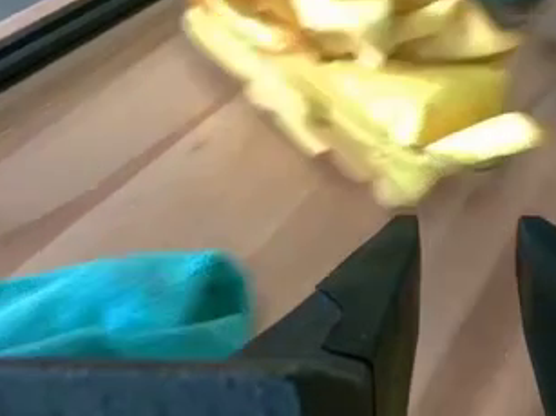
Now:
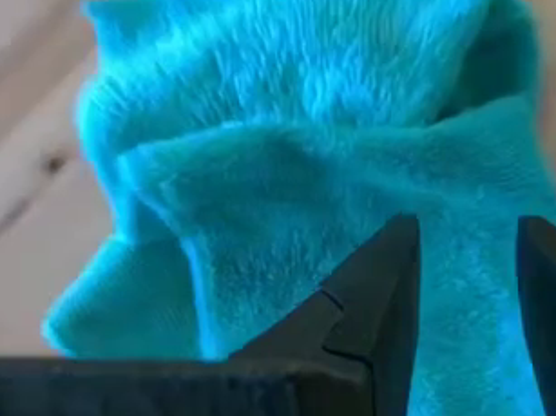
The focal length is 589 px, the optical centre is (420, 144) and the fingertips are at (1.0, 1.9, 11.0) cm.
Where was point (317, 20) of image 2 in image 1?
[114, 281]
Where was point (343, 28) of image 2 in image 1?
[129, 282]
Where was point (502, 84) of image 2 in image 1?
[229, 307]
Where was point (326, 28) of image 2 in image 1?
[119, 283]
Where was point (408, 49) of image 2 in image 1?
[167, 289]
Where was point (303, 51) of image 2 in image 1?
[104, 297]
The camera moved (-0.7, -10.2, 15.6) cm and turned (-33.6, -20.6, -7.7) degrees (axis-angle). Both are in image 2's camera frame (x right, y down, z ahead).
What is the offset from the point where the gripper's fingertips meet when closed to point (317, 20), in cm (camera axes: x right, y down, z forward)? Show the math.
Same point in image 1: (114, 281)
Lens distortion: small
Corrected for the turn = (114, 281) rotated by (33.6, 20.6, 7.7) degrees = (353, -102)
Disparity in y = -102 − 20 = -122 px
Pixels from centre = -102 − 144 = -246 px
Depth = (focal length × move down − pixels from centre × move ahead) / disparity = (589 × (-10.2) − (-246) × 15.6) / (-122) = (-6007.8 − (-3837.6)) / (-122) = -2170.2 / (-122) = 17.8 cm
Right of the camera = (x − centre x) × depth / focal length = (317 − 420) × 17.8 / 589 = -3.1 cm
Down from the camera = (y − centre y) × depth / focal length = (20 − 144) × 17.8 / 589 = -3.7 cm
From the fingertips = (right, down, depth) − fingertips = (-3.1, -3.7, 17.8) − (1.0, 1.9, 11.0) = (-4.1, -5.6, 6.8) cm
Between the fingers? no
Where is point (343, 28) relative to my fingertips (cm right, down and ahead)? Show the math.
Same point in image 1: (129, 282)
Lens distortion: small
Corrected for the turn = (129, 282) rotated by (33.6, 20.6, 7.7) degrees = (366, -99)
Disparity in y = -99 − 28 = -127 px
Pixels from centre = -99 − 144 = -243 px
Depth = (focal length × move down − pixels from centre × move ahead) / disparity = (589 × (-10.2) − (-243) × 15.6) / (-127) = (-6007.8 − (-3790.8)) / (-127) = -2217 / (-127) = 17.5 cm
Right of the camera = (x − centre x) × depth / focal length = (343 − 420) × 17.5 / 589 = -2.3 cm
Down from the camera = (y − centre y) × depth / focal length = (28 − 144) × 17.5 / 589 = -3.4 cm
From the fingertips = (right, down, depth) − fingertips = (-2.3, -3.4, 17.5) − (1.0, 1.9, 11.0) = (-3.3, -5.3, 6.5) cm
Between the fingers? no
